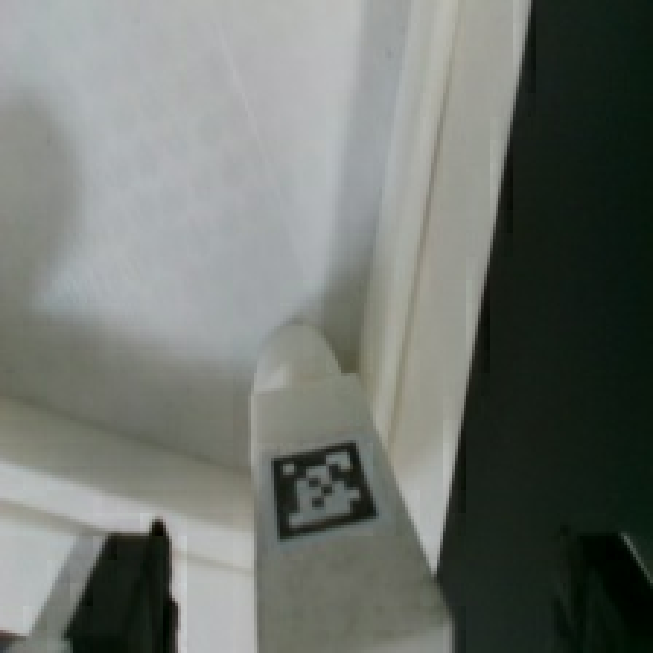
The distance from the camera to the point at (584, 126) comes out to 172 mm.
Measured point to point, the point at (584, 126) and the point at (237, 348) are 135 mm apart.
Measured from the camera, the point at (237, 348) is 161 mm away.
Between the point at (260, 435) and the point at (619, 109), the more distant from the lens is the point at (619, 109).
